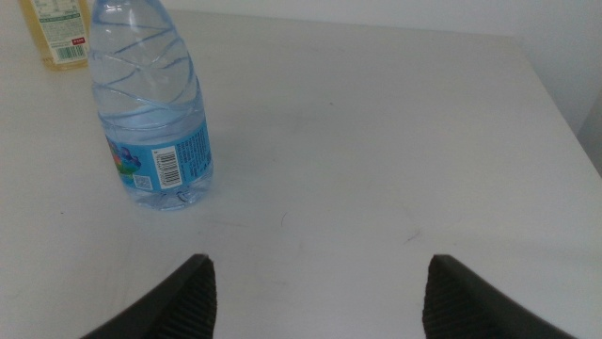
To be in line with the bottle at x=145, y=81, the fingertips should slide 9 cm to the left.
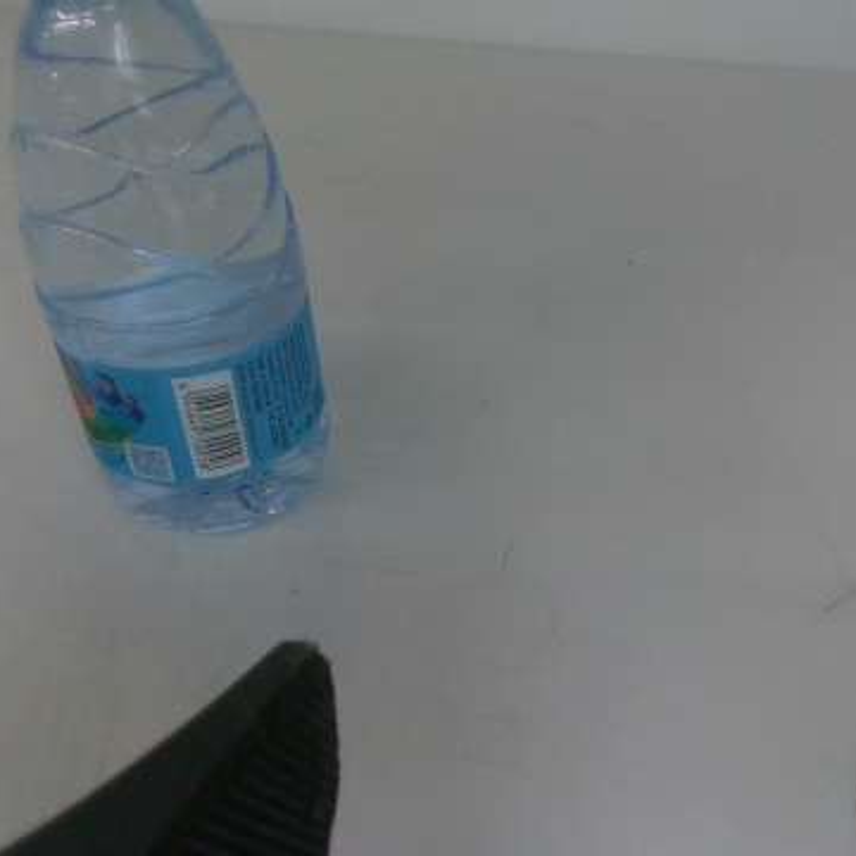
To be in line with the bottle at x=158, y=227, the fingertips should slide 9 cm to the left.
